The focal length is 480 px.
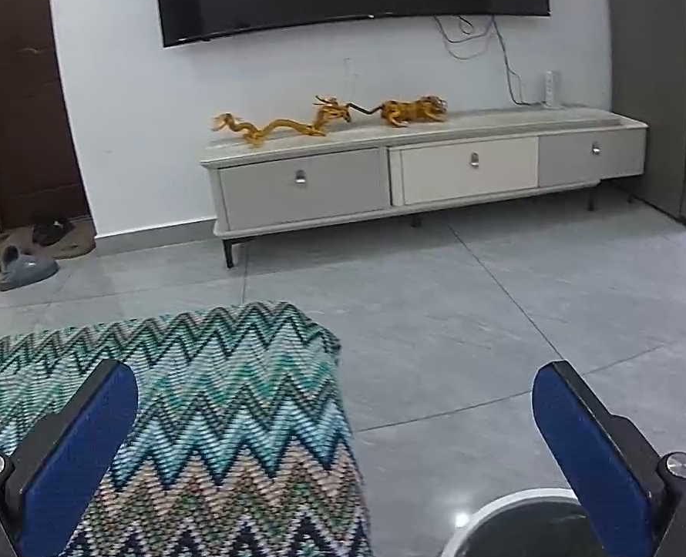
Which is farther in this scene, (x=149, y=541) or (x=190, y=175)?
(x=190, y=175)

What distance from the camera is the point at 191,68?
1.631 meters

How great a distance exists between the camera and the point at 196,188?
6.123 feet

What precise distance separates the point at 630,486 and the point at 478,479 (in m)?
0.861

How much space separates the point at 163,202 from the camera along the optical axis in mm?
1880

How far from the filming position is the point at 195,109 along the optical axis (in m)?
1.709

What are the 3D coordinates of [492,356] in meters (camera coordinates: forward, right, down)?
(1.152, 0.375, 0.201)

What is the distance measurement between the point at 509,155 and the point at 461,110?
1.049 ft

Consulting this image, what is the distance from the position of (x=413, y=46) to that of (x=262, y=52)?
0.598m

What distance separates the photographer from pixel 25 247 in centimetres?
211.0

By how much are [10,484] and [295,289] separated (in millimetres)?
1485

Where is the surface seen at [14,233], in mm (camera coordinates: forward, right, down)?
(2328, -1953, -217)

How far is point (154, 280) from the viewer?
170.1 cm

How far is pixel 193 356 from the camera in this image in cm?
48.0

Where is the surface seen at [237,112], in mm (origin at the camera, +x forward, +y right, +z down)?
(1736, -414, -642)

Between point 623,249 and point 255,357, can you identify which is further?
point 623,249

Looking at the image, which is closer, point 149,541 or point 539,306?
point 149,541

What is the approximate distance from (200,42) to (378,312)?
1.200 m

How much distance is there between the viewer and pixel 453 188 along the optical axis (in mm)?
1724

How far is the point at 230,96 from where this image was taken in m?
1.702

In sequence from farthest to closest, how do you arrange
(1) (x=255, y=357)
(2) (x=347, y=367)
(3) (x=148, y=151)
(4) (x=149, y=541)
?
1. (3) (x=148, y=151)
2. (2) (x=347, y=367)
3. (1) (x=255, y=357)
4. (4) (x=149, y=541)

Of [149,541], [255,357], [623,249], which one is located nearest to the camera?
[149,541]

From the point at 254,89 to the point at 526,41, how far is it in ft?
3.848
